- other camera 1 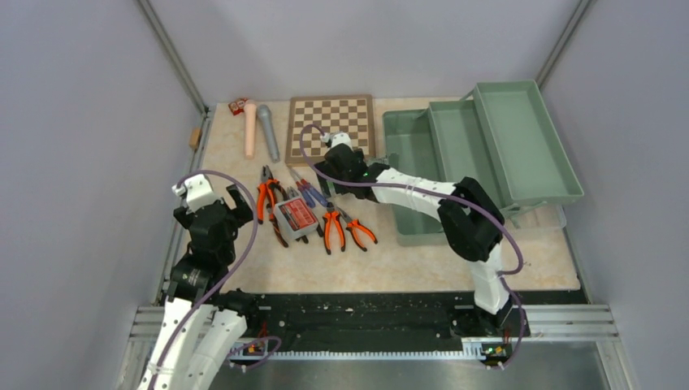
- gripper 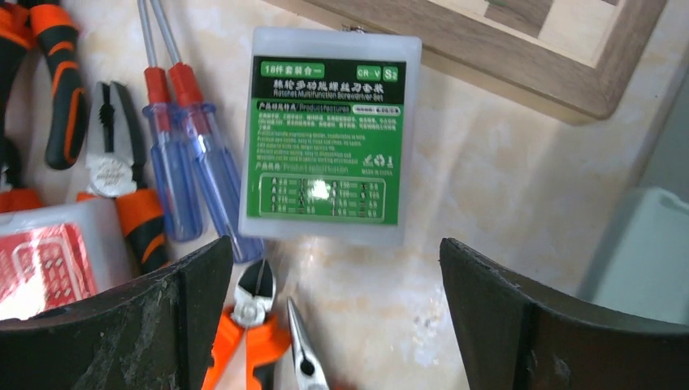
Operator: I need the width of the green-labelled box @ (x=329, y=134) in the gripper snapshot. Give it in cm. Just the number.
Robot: 8.2
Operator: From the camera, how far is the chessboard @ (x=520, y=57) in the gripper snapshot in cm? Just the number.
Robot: 18.5
